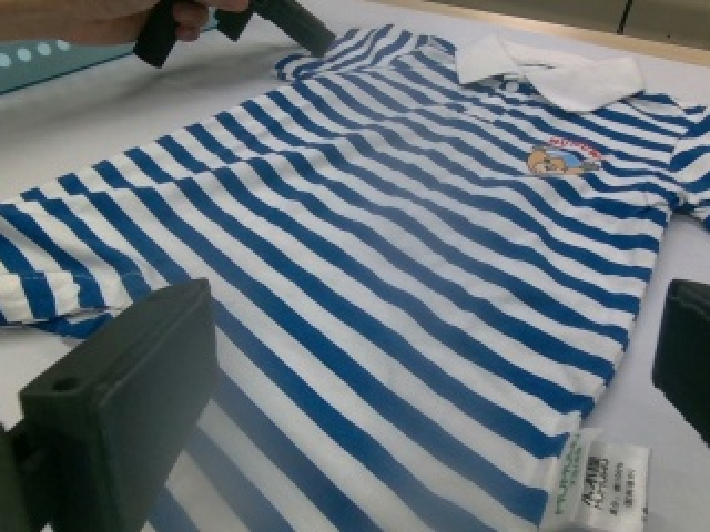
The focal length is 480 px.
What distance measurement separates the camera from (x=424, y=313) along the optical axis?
19.0 cm

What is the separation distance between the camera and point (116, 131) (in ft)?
1.099

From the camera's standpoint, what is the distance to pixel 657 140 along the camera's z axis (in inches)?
10.46

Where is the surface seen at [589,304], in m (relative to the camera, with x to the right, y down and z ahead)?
(0.093, 0.015, 0.184)

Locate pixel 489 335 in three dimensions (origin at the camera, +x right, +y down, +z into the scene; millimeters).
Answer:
(51, 26, 179)

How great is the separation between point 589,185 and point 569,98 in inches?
3.59

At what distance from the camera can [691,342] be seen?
0.261ft

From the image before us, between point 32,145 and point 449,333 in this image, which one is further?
point 32,145

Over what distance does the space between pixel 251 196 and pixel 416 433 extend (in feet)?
0.522

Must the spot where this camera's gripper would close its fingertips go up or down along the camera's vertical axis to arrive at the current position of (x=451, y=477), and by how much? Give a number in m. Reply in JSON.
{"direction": "down", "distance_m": 0.057}

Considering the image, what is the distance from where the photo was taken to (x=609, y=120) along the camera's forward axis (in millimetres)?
286

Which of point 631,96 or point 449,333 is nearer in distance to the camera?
point 449,333

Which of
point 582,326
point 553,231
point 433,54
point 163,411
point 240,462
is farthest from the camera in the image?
point 433,54

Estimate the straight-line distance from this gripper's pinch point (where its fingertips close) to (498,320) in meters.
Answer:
0.084

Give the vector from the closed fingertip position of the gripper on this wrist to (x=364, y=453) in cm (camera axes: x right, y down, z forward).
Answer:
(-1.4, 5.2, 3.8)

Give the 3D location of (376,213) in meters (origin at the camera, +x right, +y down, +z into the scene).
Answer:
(0.011, -0.026, 0.240)

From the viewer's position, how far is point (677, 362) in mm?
83

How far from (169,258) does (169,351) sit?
16.6 cm

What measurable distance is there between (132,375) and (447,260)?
16.5cm

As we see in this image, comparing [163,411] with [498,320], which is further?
[498,320]

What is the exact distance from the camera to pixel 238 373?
0.578 feet

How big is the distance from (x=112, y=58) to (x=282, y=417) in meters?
0.409

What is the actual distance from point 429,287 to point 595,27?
1439mm

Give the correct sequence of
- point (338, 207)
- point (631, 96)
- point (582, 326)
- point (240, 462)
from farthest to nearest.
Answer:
point (631, 96) → point (338, 207) → point (582, 326) → point (240, 462)

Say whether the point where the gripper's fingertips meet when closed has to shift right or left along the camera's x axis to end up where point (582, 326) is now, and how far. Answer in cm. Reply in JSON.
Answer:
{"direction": "right", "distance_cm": 6.9}

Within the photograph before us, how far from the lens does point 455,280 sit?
202 millimetres

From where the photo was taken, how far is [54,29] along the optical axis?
1.128ft
